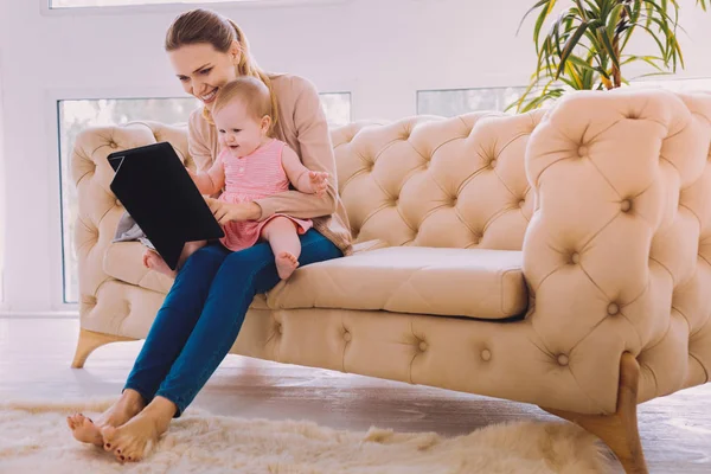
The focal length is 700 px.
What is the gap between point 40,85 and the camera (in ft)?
11.6

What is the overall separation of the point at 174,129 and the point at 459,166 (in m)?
0.98

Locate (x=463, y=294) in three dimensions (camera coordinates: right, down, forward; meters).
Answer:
(0.22, 0.12, 1.44)

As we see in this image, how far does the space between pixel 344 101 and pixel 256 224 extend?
1.85 m

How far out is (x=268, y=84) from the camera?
1.85 metres

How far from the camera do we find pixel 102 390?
6.59 ft

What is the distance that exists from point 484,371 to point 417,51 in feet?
6.90

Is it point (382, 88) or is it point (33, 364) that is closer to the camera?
point (33, 364)

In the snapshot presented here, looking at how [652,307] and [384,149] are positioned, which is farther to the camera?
[384,149]

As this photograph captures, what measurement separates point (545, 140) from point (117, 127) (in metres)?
1.46

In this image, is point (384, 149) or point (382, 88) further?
point (382, 88)

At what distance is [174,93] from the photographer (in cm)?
346

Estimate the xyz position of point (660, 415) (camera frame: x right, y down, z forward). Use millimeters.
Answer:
(747, 436, 1716)

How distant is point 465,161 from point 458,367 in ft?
2.43

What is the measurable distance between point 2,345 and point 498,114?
82.9 inches

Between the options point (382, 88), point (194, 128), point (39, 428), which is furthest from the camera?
point (382, 88)

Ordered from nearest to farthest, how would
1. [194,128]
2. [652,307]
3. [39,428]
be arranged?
1. [652,307]
2. [39,428]
3. [194,128]

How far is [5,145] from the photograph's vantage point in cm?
355

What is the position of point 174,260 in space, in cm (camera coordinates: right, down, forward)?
(-41, 5, 160)

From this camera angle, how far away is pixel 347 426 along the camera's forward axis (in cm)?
164

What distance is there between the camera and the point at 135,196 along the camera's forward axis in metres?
1.48

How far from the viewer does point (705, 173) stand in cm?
142

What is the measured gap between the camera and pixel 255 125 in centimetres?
172
